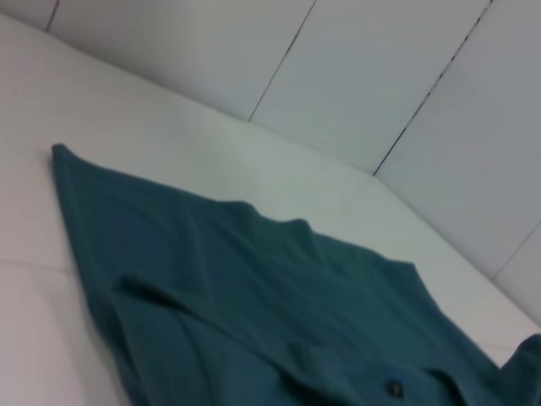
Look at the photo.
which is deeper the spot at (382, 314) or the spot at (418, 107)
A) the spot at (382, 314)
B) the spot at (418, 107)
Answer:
B) the spot at (418, 107)
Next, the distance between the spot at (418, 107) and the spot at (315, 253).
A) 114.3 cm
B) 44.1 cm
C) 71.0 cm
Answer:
C) 71.0 cm
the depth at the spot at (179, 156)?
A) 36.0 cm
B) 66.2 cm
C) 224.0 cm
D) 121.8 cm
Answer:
B) 66.2 cm
